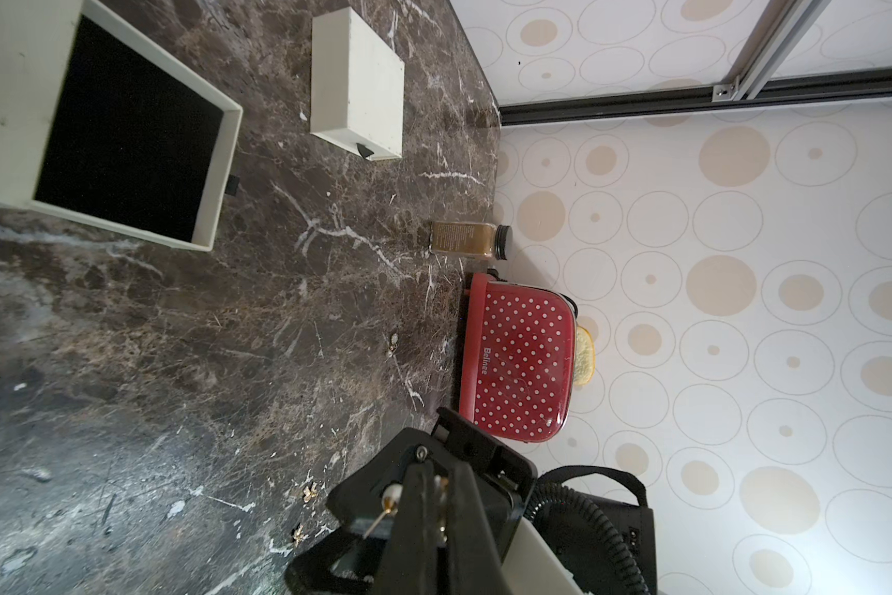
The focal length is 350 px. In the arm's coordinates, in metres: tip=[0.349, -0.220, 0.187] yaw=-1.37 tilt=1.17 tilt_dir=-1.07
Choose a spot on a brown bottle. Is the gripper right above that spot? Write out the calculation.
Brown bottle: pixel (480, 240)
Where the gripper would land: (99, 370)
Offset right in the picture ≈ 0.356 m
Offset up in the picture ≈ 0.035 m
Picture right, in the arm's axes = (cos(yaw), sin(yaw)) = (cos(-1.37), sin(-1.37)) = (0.199, -0.980)
Picture up, in the arm's axes = (-sin(yaw), cos(yaw)) = (0.980, 0.199)
Move = offset right × picture right + offset up × picture up = 0.356 × (0.199, -0.980) + 0.035 × (0.980, 0.199) = (0.105, -0.342) m
New position = tip + move = (0.349, -0.220) + (0.105, -0.342) = (0.454, -0.562) m
Length of the move = √(0.105² + (-0.342)²) = 0.358 m
Lined up (within 0.02 m)? 0.358 ≥ 0.02, so no
